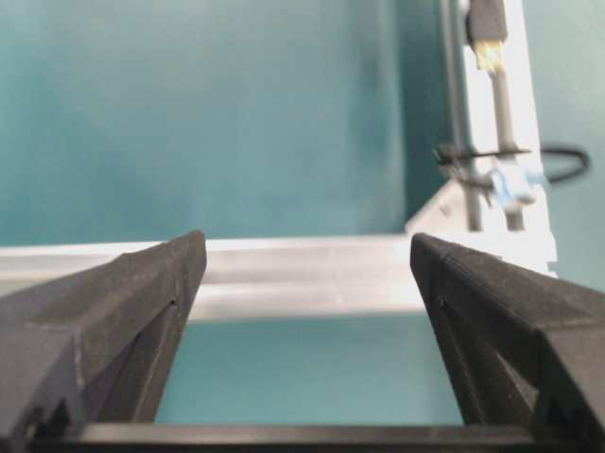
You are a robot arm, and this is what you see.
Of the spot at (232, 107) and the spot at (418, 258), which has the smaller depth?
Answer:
the spot at (418, 258)
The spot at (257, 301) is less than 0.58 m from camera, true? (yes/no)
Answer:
yes
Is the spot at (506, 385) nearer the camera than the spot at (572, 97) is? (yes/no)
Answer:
yes
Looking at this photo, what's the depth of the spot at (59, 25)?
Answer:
0.290 m
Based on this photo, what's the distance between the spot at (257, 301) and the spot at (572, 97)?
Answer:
0.192 m
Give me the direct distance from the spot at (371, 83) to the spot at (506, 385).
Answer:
0.196 m
